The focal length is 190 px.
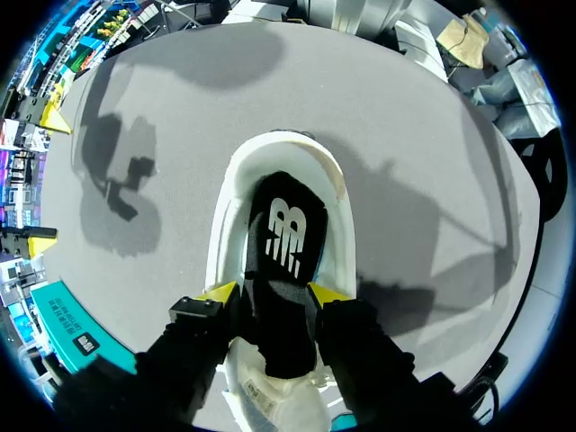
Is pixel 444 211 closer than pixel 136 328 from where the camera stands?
Yes

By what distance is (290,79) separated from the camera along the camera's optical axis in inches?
6.89

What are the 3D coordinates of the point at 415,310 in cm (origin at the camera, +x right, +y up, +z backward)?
(17.4, -12.5, -17.9)

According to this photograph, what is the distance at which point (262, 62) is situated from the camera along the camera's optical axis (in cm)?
17.5

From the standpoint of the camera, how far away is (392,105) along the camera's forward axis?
0.553 ft

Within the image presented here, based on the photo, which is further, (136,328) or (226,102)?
(136,328)

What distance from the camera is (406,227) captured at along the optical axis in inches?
6.91

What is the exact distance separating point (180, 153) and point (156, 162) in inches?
1.51

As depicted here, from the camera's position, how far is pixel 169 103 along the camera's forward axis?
185 mm

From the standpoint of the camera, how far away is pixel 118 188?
195 millimetres

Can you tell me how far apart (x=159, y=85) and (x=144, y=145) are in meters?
0.095

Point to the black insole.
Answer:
(283, 236)

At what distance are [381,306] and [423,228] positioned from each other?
103mm

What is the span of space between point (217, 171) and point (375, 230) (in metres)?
0.174

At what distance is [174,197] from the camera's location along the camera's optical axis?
7.48 inches

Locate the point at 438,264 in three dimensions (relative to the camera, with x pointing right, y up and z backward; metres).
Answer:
(0.199, -0.062, -0.174)

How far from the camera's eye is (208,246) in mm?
190
